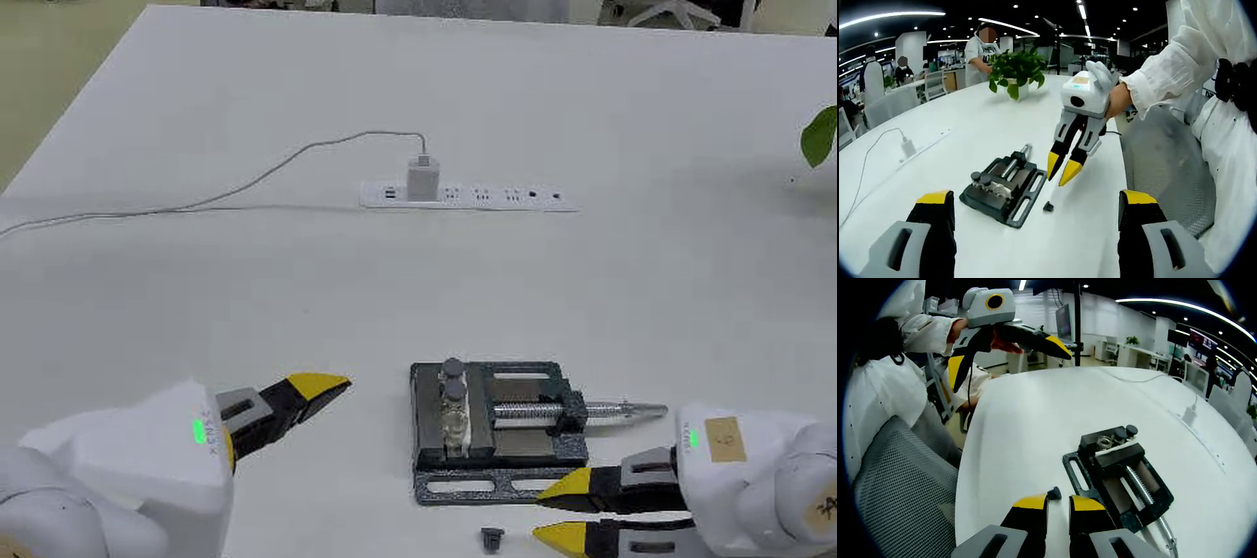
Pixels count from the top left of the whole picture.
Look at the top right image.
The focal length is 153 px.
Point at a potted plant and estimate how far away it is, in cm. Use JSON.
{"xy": [1016, 73], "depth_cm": 74.5}
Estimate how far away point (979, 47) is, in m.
1.376
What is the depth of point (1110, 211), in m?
0.229
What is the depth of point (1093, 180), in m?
0.310
